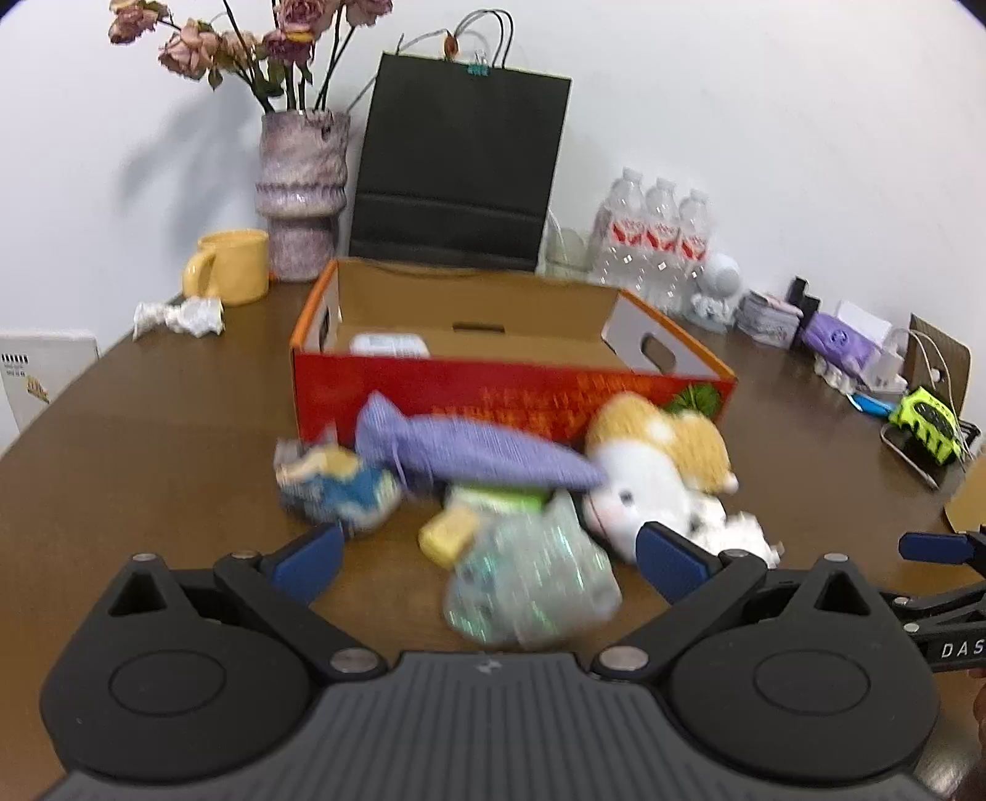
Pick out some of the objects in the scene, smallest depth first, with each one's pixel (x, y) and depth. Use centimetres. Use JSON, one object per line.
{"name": "crumpled clear plastic bag", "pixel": [538, 580], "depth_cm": 17.4}
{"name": "yellow sponge", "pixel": [446, 536], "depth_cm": 23.0}
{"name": "crumpled white tissue", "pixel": [742, 531], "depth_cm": 23.8}
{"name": "orange and white plush toy", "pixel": [660, 466], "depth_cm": 25.1}
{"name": "crumpled white tissue", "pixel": [198, 317], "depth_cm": 41.5}
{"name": "yellow mug", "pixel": [232, 267], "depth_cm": 46.5}
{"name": "red cardboard box", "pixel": [532, 353], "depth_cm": 48.6}
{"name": "purple ceramic vase", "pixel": [301, 187], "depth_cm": 50.8}
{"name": "black paper bag", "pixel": [458, 162], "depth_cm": 53.1}
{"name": "purple tissue pack", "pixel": [840, 344], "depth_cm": 59.9}
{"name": "clear plastic water bottle", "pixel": [620, 222], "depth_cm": 64.3}
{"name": "clear plastic water bottle", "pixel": [694, 216], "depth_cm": 65.9}
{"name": "clear plastic water bottle", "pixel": [599, 233], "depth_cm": 67.9}
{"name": "clear plastic water bottle", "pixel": [662, 276], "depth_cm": 71.0}

